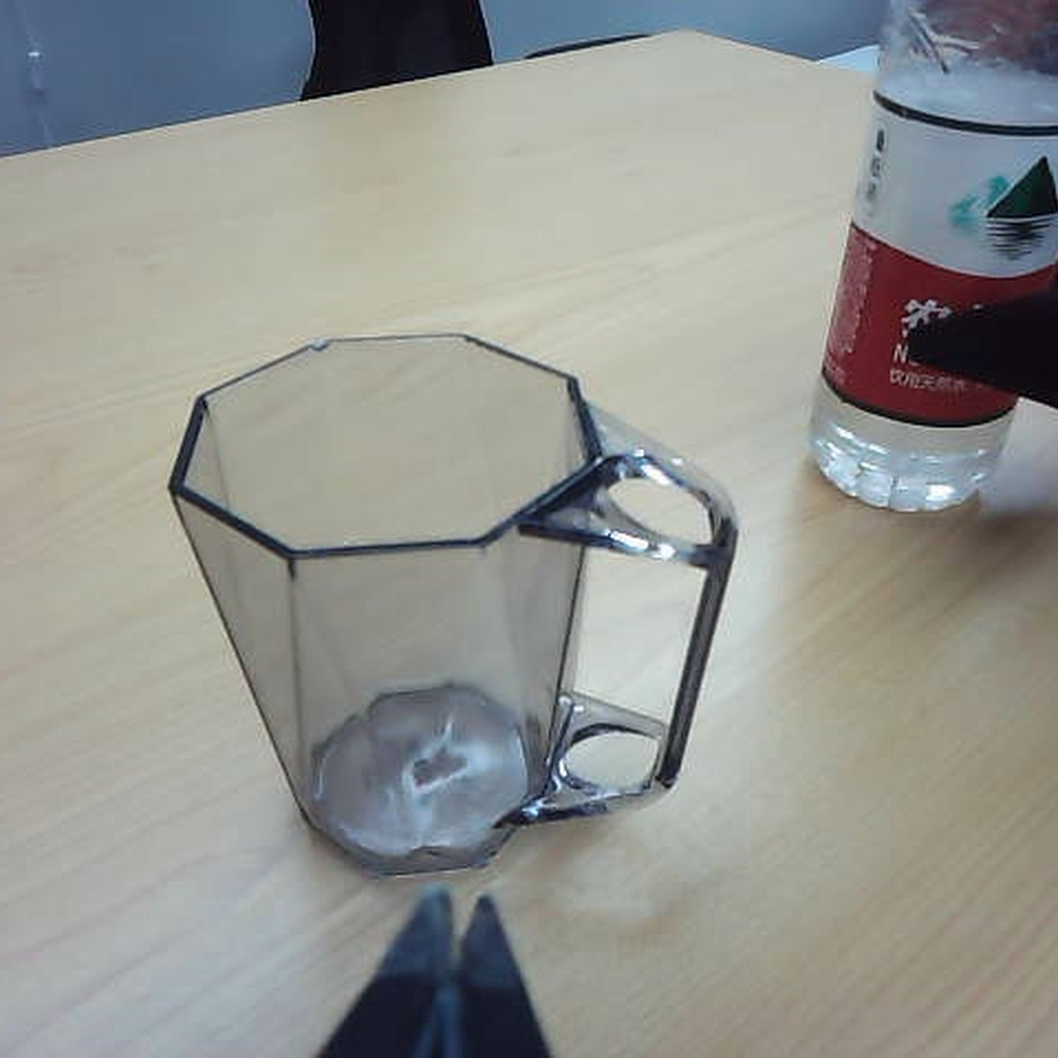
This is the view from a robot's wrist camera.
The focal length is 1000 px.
If a crop mistakenly cut the bottle @ (995, 89) out of the photo, which half was kept, left or right?
Left
If a cloth is pulled across the picture starting from the right edge, which gets covered first: the bottle @ (995, 89) or the mug @ (393, 501)?
The bottle
